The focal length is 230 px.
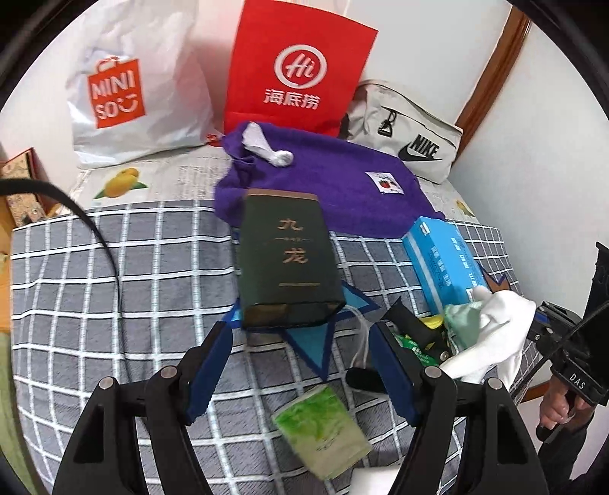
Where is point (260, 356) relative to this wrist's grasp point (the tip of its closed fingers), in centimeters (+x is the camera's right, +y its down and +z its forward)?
(-3.4, 4.5, 6.2)

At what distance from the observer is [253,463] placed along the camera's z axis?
134 millimetres

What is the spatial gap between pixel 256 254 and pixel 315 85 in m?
0.34

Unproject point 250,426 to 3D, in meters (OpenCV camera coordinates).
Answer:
(-0.040, 0.129, 0.152)

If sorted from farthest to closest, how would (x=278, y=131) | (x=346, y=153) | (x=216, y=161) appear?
(x=346, y=153) → (x=278, y=131) → (x=216, y=161)

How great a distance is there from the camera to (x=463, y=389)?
0.204 feet

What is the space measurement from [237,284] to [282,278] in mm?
71

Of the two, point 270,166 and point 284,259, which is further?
point 270,166

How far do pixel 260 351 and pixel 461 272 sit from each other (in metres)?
0.25

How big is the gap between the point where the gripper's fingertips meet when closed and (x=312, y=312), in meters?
0.06

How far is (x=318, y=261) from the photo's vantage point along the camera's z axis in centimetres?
18.8

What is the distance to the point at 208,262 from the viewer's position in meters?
0.22

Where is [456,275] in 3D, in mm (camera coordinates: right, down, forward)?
(191, 13, 241)

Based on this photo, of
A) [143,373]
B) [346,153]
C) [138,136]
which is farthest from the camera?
[346,153]

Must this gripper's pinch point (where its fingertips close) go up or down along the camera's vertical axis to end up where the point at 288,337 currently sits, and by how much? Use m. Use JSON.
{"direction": "down", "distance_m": 0.032}

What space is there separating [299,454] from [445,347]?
17.9 cm

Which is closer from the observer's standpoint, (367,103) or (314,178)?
(314,178)

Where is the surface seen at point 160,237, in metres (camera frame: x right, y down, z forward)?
(-0.149, -0.029, 0.216)

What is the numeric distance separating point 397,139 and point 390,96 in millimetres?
98

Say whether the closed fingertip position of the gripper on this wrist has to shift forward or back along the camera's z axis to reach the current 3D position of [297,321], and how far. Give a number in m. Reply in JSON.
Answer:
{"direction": "forward", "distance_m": 0.072}

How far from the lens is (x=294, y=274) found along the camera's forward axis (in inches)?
6.90

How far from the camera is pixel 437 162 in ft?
1.51

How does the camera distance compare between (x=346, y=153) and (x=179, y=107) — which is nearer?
(x=179, y=107)

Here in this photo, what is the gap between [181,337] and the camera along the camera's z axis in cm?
18.0

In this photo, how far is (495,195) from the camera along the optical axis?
1.720 feet

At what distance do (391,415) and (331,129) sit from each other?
1.540ft

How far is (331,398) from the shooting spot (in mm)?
165
